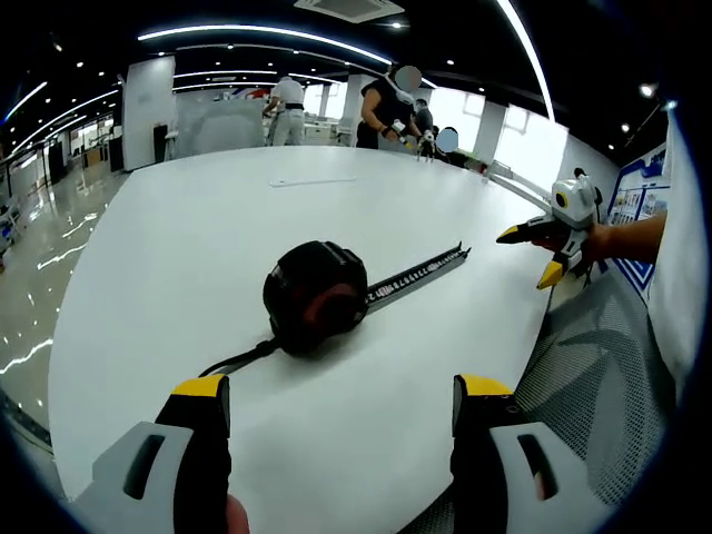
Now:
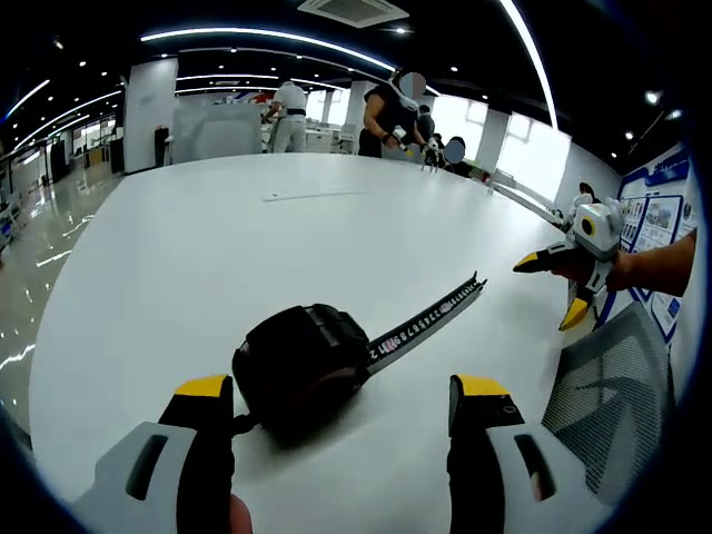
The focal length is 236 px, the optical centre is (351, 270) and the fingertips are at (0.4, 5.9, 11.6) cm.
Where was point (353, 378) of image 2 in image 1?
[355, 300]
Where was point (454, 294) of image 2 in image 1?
[440, 257]
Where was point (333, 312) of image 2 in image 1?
[339, 247]
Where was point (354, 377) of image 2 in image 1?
[356, 300]
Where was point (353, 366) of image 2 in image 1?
[355, 289]
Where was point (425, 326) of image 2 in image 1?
[414, 279]
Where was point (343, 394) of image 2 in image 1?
[348, 317]
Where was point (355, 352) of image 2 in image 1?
[357, 276]
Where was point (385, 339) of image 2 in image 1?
[381, 286]
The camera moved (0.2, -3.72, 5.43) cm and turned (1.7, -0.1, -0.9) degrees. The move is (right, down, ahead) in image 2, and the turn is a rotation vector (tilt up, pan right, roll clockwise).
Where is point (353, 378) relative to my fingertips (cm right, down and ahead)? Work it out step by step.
Same point in image 1: (355, 300)
Lens distortion: too large to triangulate
Estimated depth ≈ 13.8 cm
Right of the camera ≈ 0.1 cm
Down from the camera ≈ 6.9 cm
From the fingertips = (right, down, depth) - fingertips = (0.1, 6.9, 13.8) - (0.4, 5.9, 11.6) = (-0.3, 1.0, 2.2) cm
Between the fingers? no
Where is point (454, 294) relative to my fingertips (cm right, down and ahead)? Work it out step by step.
Same point in image 1: (440, 257)
Lens distortion: small
Without the rotation = (440, 257) rotated by (-1.7, 0.1, 0.9) degrees = (441, 265)
Shift in y = 265 - 294 = -29 px
Pixels from centre = 265 - 270 = -5 px
Depth = (focal length × move down - pixels from centre × move ahead) / shift = (236 × (-3.72) - (-5) × 5.43) / (-29) = (-877.92 - (-27.15)) / (-29) = -850.77 / (-29) = 29.3 cm
Right of the camera ≈ 13.7 cm
Down from the camera ≈ 3.2 cm
From the fingertips = (right, down, depth) - fingertips = (13.7, 3.2, 29.3) - (0.4, 5.9, 11.6) = (13.3, -2.7, 17.7) cm
Between the fingers? no
